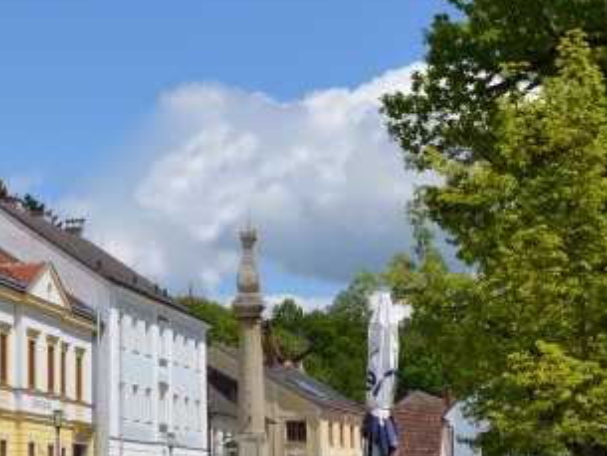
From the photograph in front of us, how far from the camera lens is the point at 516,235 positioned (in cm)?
2569

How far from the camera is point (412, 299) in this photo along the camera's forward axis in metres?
29.2

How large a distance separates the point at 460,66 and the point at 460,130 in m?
1.10

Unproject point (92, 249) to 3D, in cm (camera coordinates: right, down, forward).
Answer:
(-948, 98, 7928)

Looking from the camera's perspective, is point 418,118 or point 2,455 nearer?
point 418,118

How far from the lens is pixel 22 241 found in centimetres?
6997

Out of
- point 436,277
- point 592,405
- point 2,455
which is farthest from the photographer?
point 2,455

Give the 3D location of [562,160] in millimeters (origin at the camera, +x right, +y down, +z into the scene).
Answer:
(4016, -1050, 26946)

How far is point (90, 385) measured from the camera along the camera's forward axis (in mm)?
70110

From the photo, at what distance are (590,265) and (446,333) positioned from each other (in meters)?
3.13

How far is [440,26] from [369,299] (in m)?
5.41

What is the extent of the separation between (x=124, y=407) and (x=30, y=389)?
33.9ft

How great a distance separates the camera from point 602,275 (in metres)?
25.3

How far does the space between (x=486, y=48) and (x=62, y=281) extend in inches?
1729

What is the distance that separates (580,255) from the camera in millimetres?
25930

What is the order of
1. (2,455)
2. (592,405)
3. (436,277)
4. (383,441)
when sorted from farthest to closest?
(2,455), (383,441), (436,277), (592,405)

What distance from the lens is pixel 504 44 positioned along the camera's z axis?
29.3m

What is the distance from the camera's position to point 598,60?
94.0 ft

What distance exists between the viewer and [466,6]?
1192 inches

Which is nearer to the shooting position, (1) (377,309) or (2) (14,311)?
(1) (377,309)

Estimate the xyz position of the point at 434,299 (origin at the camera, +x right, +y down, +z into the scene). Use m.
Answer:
(2.16, 1.18, 28.61)

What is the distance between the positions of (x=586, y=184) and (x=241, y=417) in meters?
12.4

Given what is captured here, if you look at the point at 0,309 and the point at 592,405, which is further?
the point at 0,309
